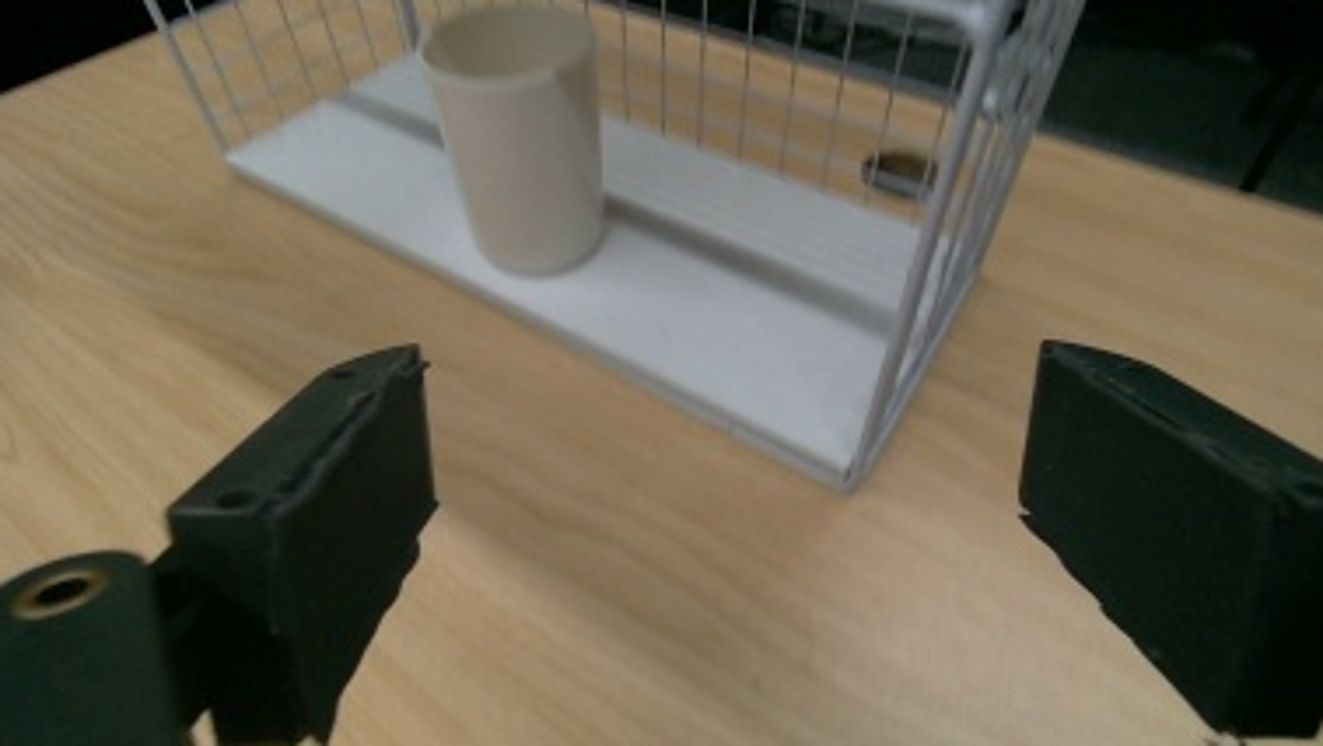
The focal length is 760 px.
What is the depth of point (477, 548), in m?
0.285
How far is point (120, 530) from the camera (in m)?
0.292
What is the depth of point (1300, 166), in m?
1.552
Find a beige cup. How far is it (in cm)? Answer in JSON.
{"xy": [516, 131], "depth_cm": 30.0}
